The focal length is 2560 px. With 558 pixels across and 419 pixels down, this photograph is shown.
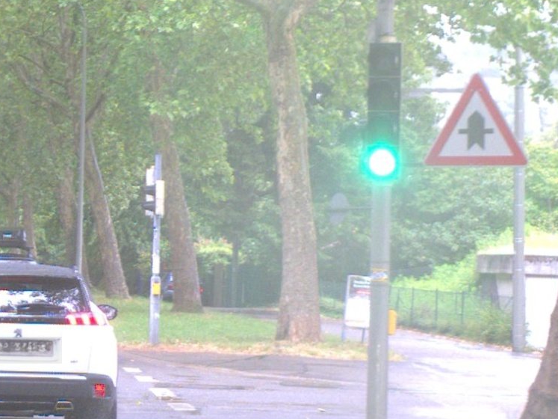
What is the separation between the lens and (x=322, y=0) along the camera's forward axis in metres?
44.4

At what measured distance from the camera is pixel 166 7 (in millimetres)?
61092

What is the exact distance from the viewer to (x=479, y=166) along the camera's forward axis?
2011cm

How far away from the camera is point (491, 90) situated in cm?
2009

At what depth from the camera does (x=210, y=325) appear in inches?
1939

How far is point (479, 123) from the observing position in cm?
2011

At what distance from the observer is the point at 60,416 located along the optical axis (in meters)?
21.6
